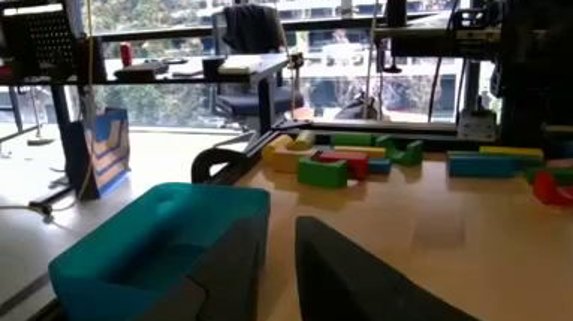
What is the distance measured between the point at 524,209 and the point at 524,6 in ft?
0.74

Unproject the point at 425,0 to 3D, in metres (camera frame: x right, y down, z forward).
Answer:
(0.894, -1.050, 3.308)

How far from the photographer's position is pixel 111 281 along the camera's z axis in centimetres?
39.8

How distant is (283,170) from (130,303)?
410 millimetres

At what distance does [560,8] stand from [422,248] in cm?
30.2

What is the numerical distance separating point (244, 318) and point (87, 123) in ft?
10.18

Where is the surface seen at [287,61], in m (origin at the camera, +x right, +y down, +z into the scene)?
(-0.001, -0.518, 2.565)

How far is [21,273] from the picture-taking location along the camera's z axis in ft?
6.87

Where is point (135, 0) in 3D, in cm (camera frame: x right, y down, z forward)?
(-120.4, -127.5, 371.2)

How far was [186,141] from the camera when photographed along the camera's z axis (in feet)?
13.07

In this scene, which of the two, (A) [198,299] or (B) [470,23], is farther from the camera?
(B) [470,23]

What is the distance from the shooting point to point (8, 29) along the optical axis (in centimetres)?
237.1

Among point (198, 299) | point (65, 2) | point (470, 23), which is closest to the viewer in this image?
point (198, 299)

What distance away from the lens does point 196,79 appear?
2.15 m

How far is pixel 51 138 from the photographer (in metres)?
3.87

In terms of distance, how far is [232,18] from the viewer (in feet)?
11.10

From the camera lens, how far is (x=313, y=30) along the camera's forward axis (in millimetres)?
3529

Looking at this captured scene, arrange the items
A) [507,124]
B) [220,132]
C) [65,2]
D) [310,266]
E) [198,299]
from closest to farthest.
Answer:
[198,299], [310,266], [507,124], [65,2], [220,132]

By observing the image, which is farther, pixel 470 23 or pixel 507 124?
pixel 507 124

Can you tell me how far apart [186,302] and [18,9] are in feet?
9.05

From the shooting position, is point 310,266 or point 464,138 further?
point 464,138

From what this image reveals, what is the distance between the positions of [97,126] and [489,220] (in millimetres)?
2851

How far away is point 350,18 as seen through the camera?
3455 mm
